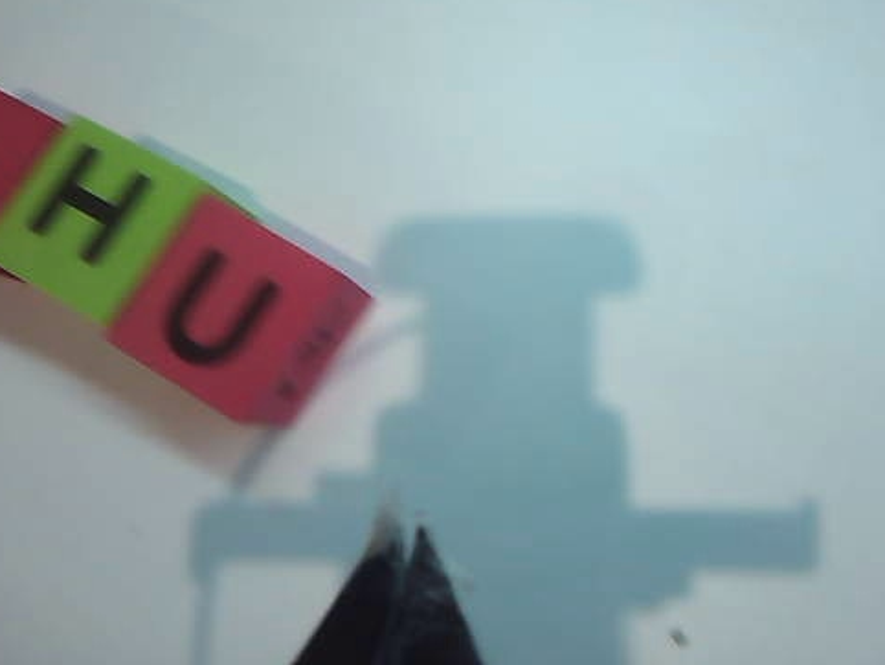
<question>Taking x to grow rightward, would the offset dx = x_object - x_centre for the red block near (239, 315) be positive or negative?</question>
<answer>negative</answer>
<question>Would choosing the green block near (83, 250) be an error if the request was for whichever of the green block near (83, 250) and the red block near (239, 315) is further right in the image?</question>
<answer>yes</answer>
